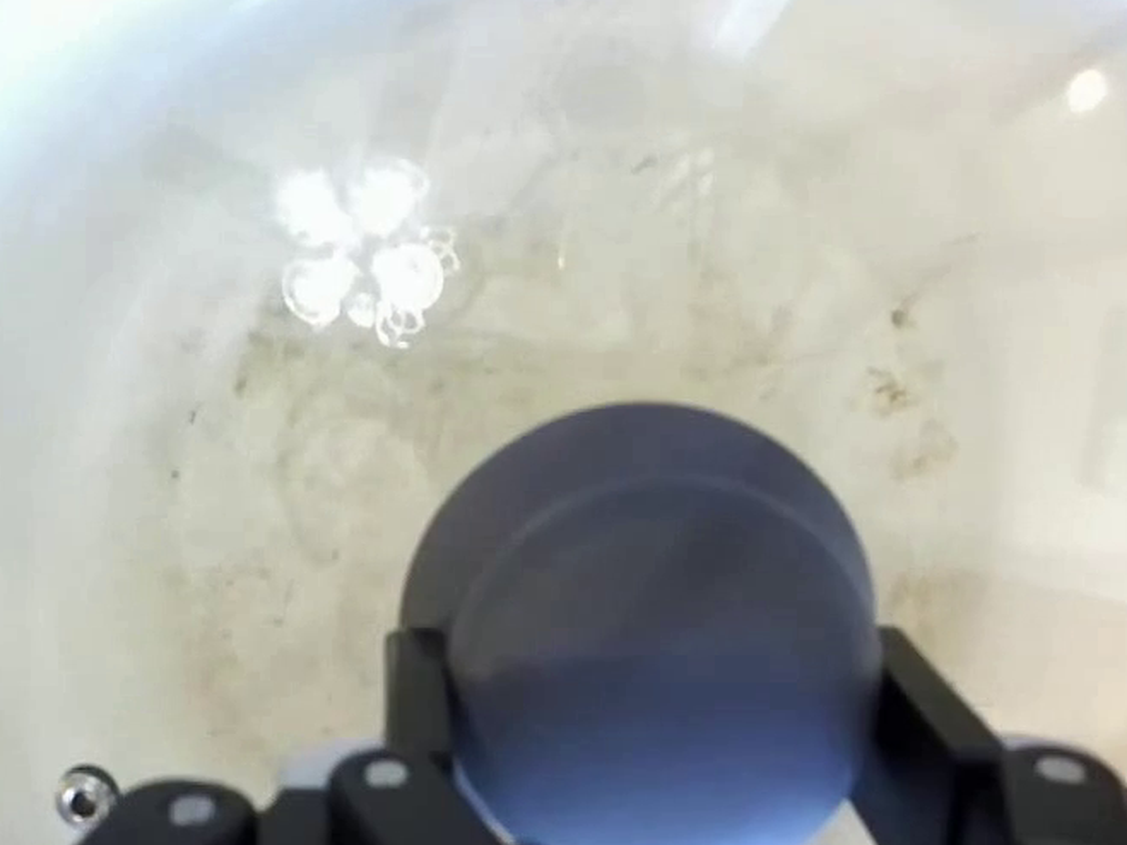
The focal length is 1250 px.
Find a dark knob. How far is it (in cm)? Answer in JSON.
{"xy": [654, 637], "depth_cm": 15.3}
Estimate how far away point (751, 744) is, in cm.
15.3
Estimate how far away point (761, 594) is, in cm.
15.3
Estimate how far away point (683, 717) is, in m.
0.153
